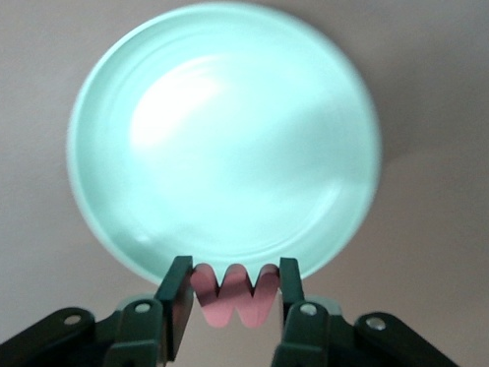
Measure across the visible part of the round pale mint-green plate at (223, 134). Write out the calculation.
Real size ≈ 19.9 cm
Edges: (68, 147), (379, 134)
Size in the image = √((379 - 68)² + (147 - 134)²) = 311 px
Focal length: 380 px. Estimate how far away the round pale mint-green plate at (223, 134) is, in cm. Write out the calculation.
Depth = focal length · real size / size in the image = 380 · 19.9 / 311 = 24.3 cm
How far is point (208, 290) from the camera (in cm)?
15.1
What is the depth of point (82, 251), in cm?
29.3
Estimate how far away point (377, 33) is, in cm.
25.2
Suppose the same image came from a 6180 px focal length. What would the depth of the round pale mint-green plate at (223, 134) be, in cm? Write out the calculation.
Depth = focal length · real size / size in the image = 6180 · 19.9 / 311 = 395.4 cm
